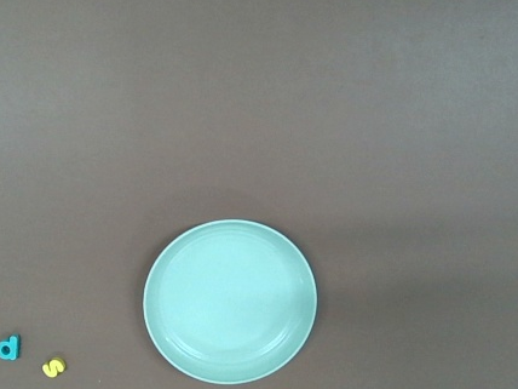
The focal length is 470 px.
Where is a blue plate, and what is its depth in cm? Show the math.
Location: (231, 287)
Opposite edges: (144, 301), (316, 301)
Size in the image = 316 - 144 = 172 px
True size: about 19.9 cm
Distance = focal length * true size / size in the image = 470 * 19.9 / 172 = 54.4 cm
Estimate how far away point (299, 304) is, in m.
0.553
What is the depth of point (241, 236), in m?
0.540
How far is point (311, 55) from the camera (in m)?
0.498
